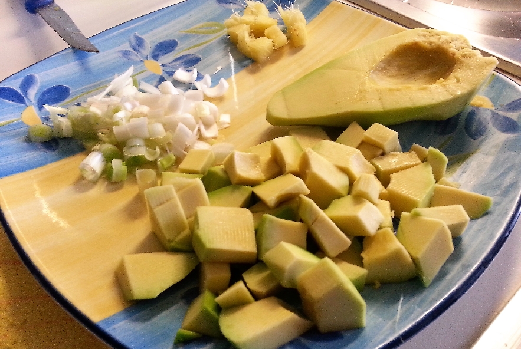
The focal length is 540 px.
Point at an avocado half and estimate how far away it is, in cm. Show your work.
Position in the image: (386, 83)
Opposite edges: (268, 108), (496, 60)
Size in pixels = sqrt((496 - 268)**2 + (108 - 60)**2) = 233 px
True size ~ 11.0 cm
Distance = focal length * true size / size in pixels = 540 * 11.0 / 233 = 25.5 cm
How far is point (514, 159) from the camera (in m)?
0.23
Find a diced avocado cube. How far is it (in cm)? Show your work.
Position in the image: (153, 272)
Opposite edges: (119, 282), (197, 259)
Size in pixels = sqrt((197 - 119)**2 + (282 - 259)**2) = 81 px
True size ~ 3.0 cm
Distance = focal length * true size / size in pixels = 540 * 3.0 / 81 = 20.0 cm
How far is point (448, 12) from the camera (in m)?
0.38
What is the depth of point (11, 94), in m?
0.27
